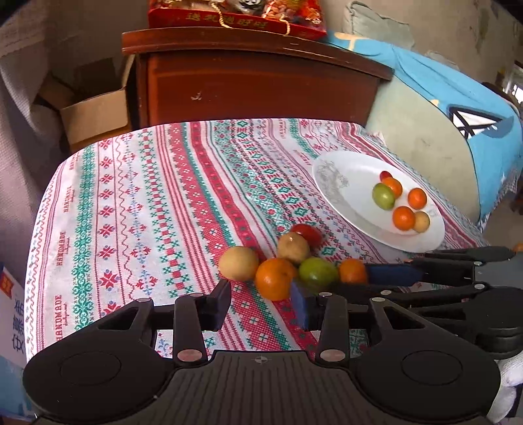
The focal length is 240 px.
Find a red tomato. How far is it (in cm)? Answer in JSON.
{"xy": [307, 234], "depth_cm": 21.6}
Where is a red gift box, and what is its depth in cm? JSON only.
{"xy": [235, 17], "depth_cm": 36.3}
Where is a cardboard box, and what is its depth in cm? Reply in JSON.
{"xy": [95, 114], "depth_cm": 31.2}
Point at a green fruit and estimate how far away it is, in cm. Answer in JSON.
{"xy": [318, 270], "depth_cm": 17.8}
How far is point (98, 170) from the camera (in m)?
0.247
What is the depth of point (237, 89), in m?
0.299
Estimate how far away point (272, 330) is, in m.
0.163
